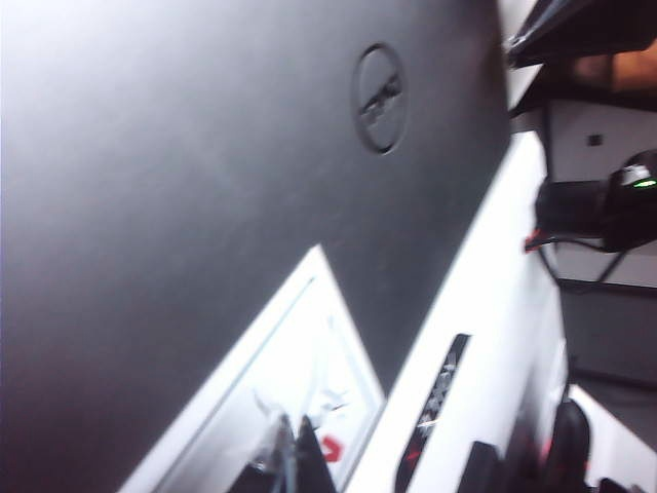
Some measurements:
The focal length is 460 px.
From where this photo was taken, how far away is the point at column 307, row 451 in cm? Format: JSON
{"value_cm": 8.5}
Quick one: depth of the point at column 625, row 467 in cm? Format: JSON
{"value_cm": 61.4}
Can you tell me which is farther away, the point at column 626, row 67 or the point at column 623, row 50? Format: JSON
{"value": "point at column 626, row 67"}
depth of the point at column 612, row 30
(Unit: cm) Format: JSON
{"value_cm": 27.1}
